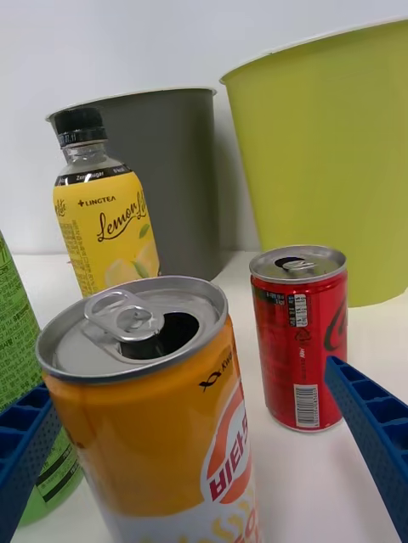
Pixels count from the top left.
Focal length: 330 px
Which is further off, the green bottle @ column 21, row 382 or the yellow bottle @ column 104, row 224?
The yellow bottle is further away.
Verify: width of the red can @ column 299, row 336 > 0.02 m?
yes
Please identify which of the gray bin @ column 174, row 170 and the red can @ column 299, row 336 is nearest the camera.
The closer one is the red can.
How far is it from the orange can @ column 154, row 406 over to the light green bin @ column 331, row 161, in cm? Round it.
Around 26 cm, point to point.
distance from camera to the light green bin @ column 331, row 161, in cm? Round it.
27 cm, roughly.
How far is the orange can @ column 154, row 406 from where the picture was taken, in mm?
The camera is 73 mm from the orange can @ column 154, row 406.
